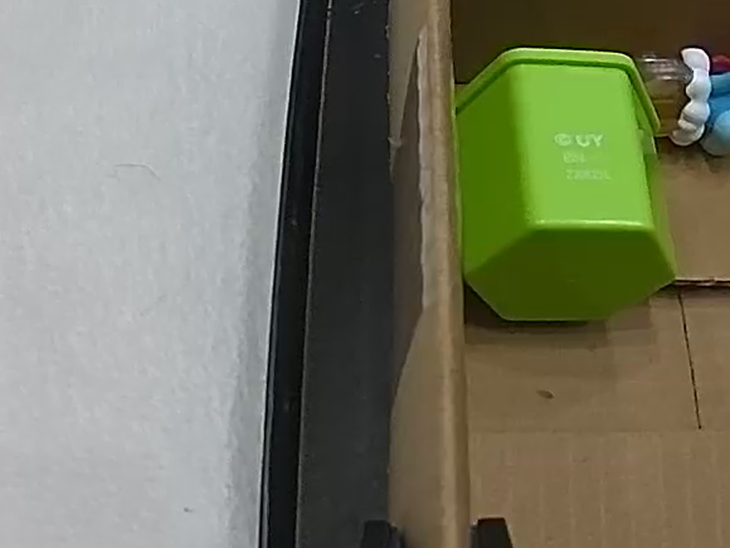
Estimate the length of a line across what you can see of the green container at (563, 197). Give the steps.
Physical span ≈ 6.8 cm
Opposite edges: (559, 49), (569, 323)
Span in pixels = √((569 - 559)² + (323 - 49)²) = 274 px
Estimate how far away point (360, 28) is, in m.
0.308
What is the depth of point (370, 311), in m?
0.264
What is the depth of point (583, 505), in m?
0.226
